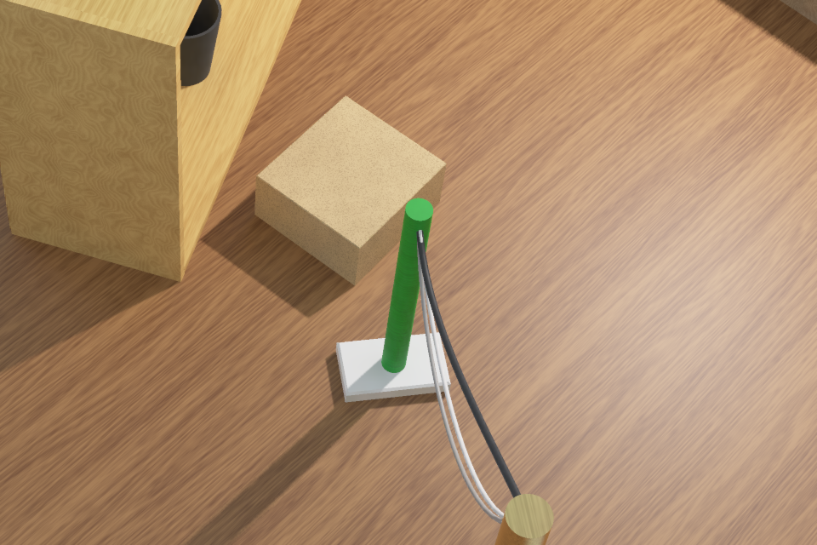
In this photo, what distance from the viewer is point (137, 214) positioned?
4.809 ft

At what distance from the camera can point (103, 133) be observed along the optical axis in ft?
4.551

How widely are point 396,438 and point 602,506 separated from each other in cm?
18.1

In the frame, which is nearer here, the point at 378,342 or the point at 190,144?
the point at 378,342

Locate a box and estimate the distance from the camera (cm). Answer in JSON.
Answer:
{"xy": [347, 188], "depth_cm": 153.4}

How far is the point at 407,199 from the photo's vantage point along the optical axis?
1533mm

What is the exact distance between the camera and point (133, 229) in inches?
58.51

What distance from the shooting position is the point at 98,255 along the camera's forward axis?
153.5cm

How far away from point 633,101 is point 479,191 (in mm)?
196

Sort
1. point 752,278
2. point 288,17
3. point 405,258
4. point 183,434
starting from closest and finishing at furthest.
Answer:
1. point 405,258
2. point 183,434
3. point 752,278
4. point 288,17

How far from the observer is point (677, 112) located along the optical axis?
1.698 meters

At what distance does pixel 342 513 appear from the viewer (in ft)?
4.662

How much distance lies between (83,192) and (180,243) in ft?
0.303

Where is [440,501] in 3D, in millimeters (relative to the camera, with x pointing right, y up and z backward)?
(26, -189, -1435)

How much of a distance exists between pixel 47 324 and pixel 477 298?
0.376 metres

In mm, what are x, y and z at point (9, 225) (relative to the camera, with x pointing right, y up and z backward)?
(-353, 42, -1542)

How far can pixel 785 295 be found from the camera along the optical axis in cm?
158.7
